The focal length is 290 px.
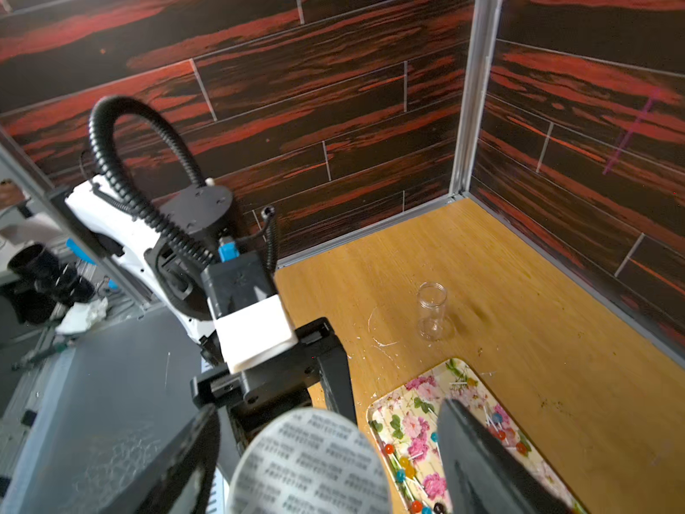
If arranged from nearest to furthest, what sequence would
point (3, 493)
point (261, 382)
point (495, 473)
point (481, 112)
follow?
point (495, 473)
point (261, 382)
point (3, 493)
point (481, 112)

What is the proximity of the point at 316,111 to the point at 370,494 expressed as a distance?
2.307 ft

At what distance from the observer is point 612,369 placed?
53.8 centimetres

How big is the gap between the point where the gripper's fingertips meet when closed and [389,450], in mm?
473

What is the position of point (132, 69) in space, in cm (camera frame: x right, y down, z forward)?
(-38.9, -32.2, 50.0)

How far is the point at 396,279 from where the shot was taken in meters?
0.737

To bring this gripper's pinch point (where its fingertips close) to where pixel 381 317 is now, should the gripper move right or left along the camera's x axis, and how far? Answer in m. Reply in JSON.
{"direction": "right", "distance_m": 0.093}

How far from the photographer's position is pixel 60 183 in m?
0.563

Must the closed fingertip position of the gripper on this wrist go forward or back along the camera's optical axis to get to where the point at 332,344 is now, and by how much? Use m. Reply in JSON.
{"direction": "forward", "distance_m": 0.104}

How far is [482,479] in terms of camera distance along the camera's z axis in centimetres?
7.0

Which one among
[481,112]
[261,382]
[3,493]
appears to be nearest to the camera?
[261,382]

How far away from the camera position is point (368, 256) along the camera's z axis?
0.801 metres

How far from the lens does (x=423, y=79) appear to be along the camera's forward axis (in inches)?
28.34

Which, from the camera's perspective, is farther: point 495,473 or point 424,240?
point 424,240

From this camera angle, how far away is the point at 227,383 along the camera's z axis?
18.5 centimetres

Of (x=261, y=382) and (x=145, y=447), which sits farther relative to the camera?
(x=145, y=447)

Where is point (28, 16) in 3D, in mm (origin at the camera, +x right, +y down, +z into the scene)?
(-500, -356, 419)

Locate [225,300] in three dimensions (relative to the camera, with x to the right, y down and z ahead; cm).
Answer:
(-5.6, 1.9, 13.3)

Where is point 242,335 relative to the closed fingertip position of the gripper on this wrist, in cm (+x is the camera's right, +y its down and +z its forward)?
(-4.0, -1.6, 3.3)

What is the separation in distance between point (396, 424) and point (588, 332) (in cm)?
40.8

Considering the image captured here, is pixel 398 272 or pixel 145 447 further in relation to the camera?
pixel 398 272

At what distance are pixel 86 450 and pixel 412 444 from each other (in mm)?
638

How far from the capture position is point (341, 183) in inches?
32.12

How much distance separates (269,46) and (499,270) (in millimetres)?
684

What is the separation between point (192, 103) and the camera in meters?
0.565

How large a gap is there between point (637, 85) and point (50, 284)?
53.21 inches

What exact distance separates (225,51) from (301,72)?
0.511 ft
